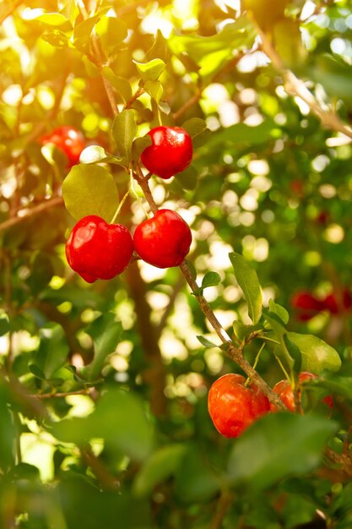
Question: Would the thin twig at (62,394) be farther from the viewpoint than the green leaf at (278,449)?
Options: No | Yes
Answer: Yes

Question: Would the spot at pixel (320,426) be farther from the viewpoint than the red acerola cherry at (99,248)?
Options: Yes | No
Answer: No

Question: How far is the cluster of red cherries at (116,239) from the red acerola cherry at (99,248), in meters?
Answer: 0.008 m

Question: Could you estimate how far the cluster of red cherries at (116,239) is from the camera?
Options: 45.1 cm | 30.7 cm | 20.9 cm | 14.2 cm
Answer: 30.7 cm

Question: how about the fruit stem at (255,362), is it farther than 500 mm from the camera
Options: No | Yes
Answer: No

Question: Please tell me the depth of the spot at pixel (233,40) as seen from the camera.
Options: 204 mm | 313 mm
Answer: 313 mm

